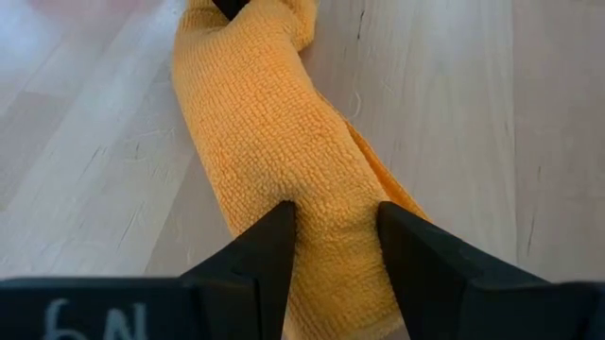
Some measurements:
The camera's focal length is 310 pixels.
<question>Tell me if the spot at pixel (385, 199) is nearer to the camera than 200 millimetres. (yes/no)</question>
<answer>yes</answer>
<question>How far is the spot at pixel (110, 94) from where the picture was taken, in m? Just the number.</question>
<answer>0.179</answer>
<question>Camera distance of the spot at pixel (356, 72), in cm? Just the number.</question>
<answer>15.9</answer>
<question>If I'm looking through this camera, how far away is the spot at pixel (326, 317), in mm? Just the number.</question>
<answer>100</answer>
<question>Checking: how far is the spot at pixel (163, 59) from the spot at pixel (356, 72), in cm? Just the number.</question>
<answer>11.7</answer>
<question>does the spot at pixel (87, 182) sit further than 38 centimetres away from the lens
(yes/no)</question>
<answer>no</answer>
